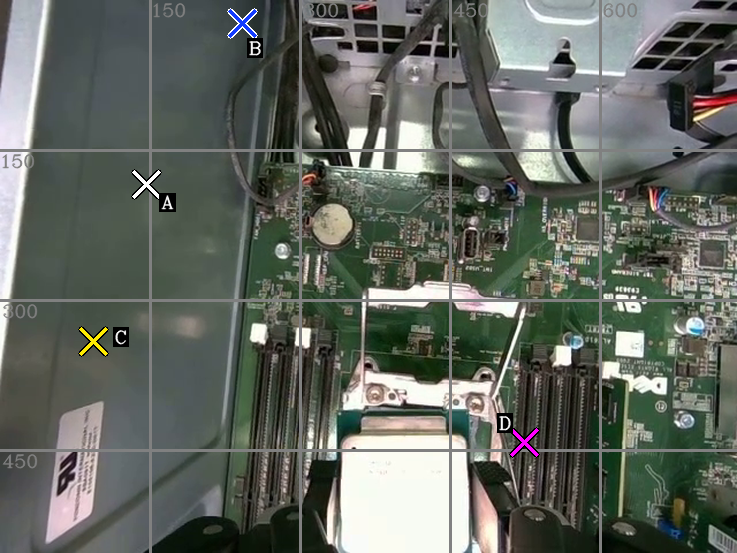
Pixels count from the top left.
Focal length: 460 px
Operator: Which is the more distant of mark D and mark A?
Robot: mark D
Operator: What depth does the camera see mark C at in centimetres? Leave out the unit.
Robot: 11.5
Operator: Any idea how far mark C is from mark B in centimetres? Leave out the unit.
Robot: 15.4
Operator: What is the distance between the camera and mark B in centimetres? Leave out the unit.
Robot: 19.8
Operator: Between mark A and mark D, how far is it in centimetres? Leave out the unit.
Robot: 18.8
